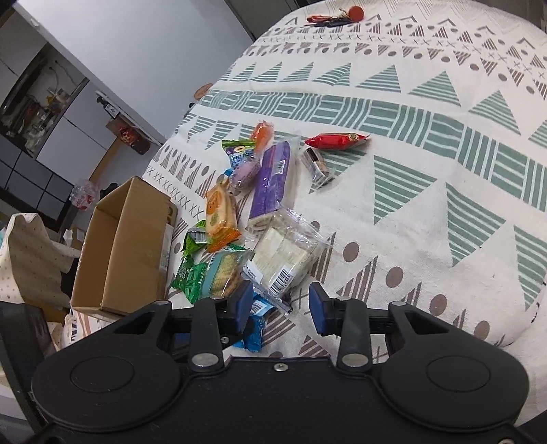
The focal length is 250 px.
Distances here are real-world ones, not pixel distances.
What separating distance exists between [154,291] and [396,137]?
0.36m

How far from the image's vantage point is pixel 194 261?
332mm

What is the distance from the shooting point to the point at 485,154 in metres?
0.20

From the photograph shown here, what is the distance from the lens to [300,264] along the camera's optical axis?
0.21 metres

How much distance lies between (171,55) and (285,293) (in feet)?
5.07

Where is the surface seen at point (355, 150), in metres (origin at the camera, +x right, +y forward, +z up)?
(0.085, 0.276, 0.084)

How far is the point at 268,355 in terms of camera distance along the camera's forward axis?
215mm

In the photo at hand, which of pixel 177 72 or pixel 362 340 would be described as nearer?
pixel 362 340

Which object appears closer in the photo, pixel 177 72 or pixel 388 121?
pixel 388 121

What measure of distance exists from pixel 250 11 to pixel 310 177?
1.60 metres

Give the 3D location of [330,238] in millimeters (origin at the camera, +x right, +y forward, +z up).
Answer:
(47, 241, -14)

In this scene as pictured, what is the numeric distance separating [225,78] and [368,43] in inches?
13.78

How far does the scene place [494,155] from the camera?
19.1 centimetres

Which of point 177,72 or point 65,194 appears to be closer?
point 177,72

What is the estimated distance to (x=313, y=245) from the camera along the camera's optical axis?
0.713 ft

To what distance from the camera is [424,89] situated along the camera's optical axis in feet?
0.85

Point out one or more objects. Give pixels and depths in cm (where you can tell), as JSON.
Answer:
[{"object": "red candy", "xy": [337, 140], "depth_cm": 27.0}, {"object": "red tag", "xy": [356, 13], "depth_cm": 41.1}, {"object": "spotted cloth bag", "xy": [30, 259]}]

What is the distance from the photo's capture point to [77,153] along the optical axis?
184.5cm
